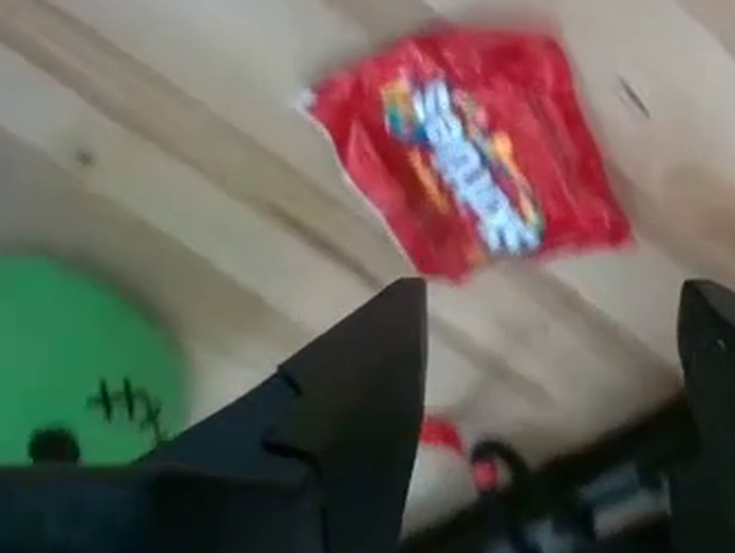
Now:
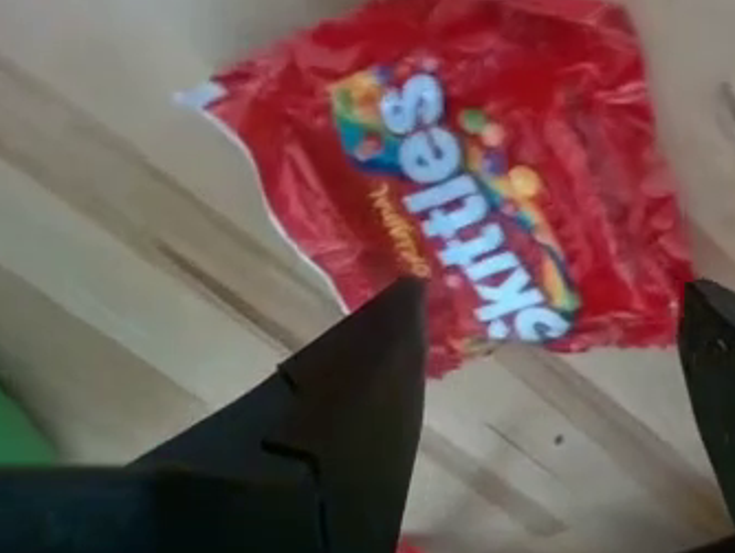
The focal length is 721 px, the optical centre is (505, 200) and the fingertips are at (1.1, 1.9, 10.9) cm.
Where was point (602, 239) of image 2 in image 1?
[556, 180]
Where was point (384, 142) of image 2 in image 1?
[415, 124]
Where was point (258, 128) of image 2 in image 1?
[336, 120]
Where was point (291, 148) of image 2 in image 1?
[358, 132]
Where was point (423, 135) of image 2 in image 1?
[439, 118]
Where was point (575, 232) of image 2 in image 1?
[537, 174]
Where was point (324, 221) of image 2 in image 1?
[380, 178]
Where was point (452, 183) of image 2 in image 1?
[458, 146]
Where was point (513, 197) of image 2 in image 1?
[497, 153]
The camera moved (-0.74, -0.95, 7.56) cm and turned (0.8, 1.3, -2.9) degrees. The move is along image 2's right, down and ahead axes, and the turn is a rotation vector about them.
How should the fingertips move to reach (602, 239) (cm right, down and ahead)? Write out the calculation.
Match in image 1: (556, 180)
Lens distortion: small
With the camera's turn undone = (556, 180) rotated by (-0.8, -1.3, 2.9) degrees = (540, 192)
Shift in x = 540 - 602 = -62 px
Pixels from centre = 540 - 505 = 35 px
Depth = (focal length × move right - pixels from centre × move ahead) / shift = (721 × (-0.74) - 35 × 7.56) / (-62) = (-533.54 - 264.6) / (-62) = -798.14 / (-62) = 12.9 cm
Right of the camera = (x - centre x) × depth / focal length = (602 - 505) × 12.9 / 721 = 1.7 cm
Down from the camera = (y - centre y) × depth / focal length = (239 - 200) × 12.9 / 721 = 0.7 cm
From the fingertips = (right, down, depth) - fingertips = (1.7, 0.7, 12.9) - (1.1, 1.9, 10.9) = (0.6, -1.2, 2.0) cm
If I closed now, would that point be between the fingertips? no
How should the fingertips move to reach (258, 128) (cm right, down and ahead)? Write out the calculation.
Match in image 1: (336, 120)
Lens distortion: small
With the camera's turn undone = (336, 120) rotated by (-0.8, -1.3, 2.9) degrees = (323, 121)
Shift in x = 323 - 258 = 65 px
Pixels from centre = 323 - 505 = -182 px
Depth = (focal length × move right - pixels from centre × move ahead) / shift = (721 × (-0.74) - (-182) × 7.56) / 65 = (-533.54 - (-1375.92)) / 65 = 842.38 / 65 = 13.0 cm
Right of the camera = (x - centre x) × depth / focal length = (258 - 505) × 13.0 / 721 = -4.5 cm
Down from the camera = (y - centre y) × depth / focal length = (128 - 200) × 13.0 / 721 = -1.3 cm
From the fingertips = (right, down, depth) - fingertips = (-4.5, -1.3, 13.0) - (1.1, 1.9, 10.9) = (-5.6, -3.2, 2.1) cm
If I closed now, would that point be between the fingertips? no
